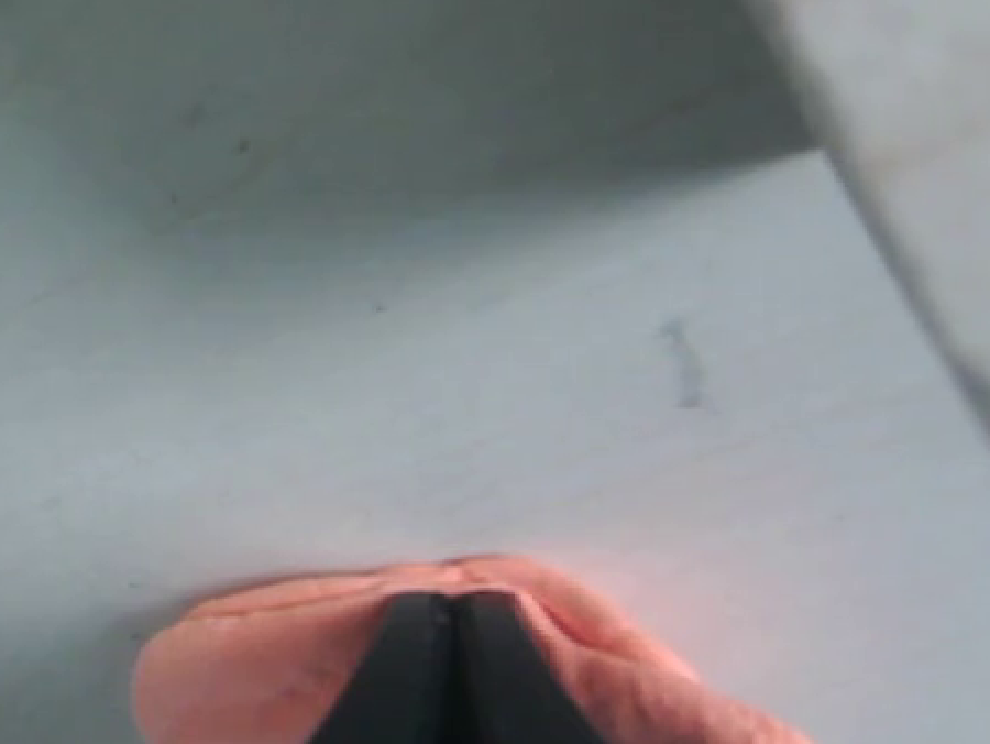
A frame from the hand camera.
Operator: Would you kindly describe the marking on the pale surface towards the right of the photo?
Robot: A short, thin grey smudge
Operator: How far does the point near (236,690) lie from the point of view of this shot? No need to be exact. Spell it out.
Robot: Eleven centimetres.
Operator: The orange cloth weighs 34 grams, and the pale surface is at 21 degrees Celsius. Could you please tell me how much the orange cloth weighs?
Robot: 34 grams
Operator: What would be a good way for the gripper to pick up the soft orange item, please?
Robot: Pinch a raised fold gently between the jaws and lift slowly.
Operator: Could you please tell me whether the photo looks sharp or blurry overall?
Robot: Somewhat blurry
